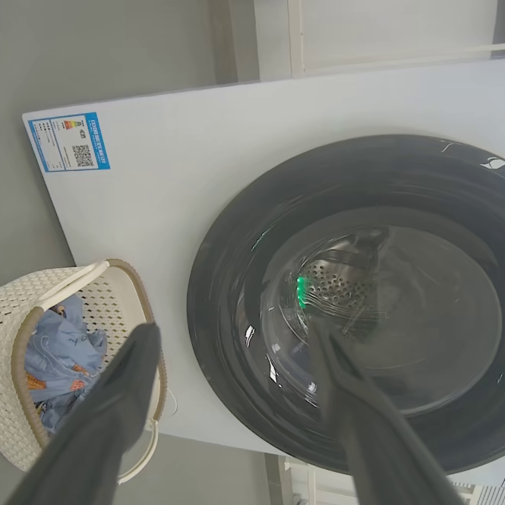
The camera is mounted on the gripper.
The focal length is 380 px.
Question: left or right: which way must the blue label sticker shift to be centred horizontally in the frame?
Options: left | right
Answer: right

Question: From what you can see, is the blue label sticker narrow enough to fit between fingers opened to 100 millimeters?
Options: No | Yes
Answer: Yes

